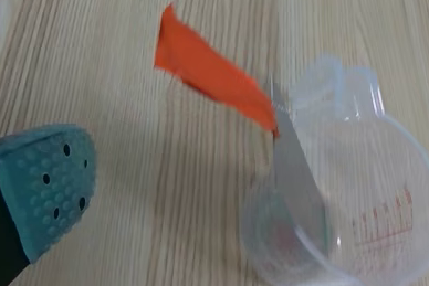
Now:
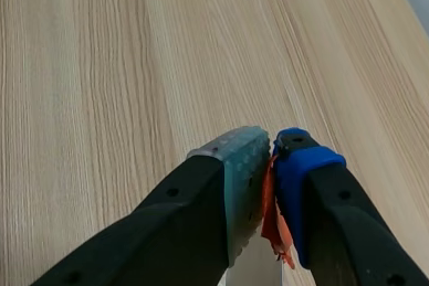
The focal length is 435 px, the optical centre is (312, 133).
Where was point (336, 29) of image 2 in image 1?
out of view
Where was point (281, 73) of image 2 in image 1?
out of view
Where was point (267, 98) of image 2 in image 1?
out of view
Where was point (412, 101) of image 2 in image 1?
out of view
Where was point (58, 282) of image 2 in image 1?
on the gripper
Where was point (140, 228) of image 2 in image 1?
on the gripper
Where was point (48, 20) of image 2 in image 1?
out of view
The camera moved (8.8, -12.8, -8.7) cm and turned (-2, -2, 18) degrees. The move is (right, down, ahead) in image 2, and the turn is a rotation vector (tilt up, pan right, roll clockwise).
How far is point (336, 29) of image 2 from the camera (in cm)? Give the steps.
Same point in image 1: out of view, so can't triangulate
Depth by eye ≈ 59.6 cm
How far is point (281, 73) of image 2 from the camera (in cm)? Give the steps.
Same point in image 1: out of view, so can't triangulate
Depth by eye ≈ 52.8 cm
